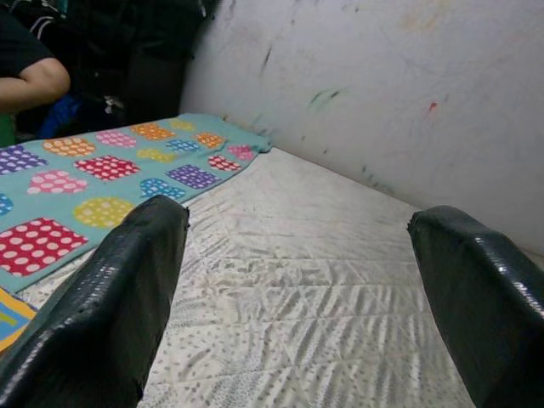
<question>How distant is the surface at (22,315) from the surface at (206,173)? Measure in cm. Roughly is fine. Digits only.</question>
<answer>66</answer>
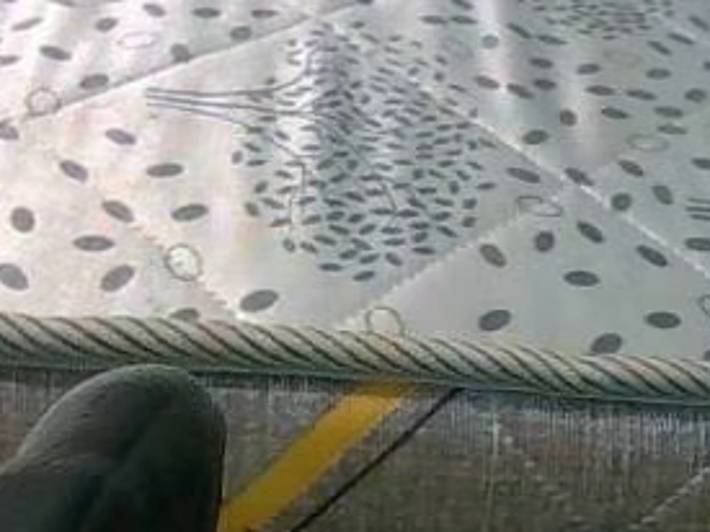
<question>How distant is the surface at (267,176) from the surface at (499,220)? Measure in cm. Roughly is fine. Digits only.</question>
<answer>6</answer>
